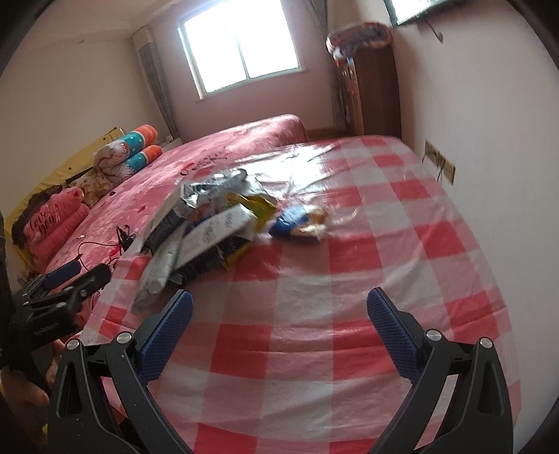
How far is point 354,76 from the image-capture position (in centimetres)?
120.9

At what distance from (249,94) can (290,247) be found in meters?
2.748

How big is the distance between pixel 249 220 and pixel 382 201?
0.204 metres

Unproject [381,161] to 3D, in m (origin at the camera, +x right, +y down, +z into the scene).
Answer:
(0.205, -0.141, 0.391)

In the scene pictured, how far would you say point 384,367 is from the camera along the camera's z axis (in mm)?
134

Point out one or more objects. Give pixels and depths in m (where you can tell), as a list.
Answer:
- cable (106, 245)
- cloth (314, 349): 0.164 m
- blue-and-gold wrapper (300, 220): 0.272 m
- wall (489, 122)

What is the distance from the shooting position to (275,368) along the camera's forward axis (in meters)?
0.158

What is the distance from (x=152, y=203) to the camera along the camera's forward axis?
2.754 feet

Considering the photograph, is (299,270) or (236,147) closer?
(299,270)

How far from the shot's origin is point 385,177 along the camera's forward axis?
1.143ft

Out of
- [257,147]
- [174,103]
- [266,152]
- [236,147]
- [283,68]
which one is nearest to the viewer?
[266,152]

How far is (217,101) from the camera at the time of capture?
2426 millimetres

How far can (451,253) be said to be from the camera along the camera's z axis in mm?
196

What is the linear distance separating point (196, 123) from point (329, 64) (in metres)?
1.965

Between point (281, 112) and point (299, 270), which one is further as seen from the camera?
point (281, 112)

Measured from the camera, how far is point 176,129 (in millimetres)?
2679

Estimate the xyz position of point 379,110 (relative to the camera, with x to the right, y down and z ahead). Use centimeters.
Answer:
(73.1, -90.0, 130.6)

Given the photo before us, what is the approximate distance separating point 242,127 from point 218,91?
1.300 metres
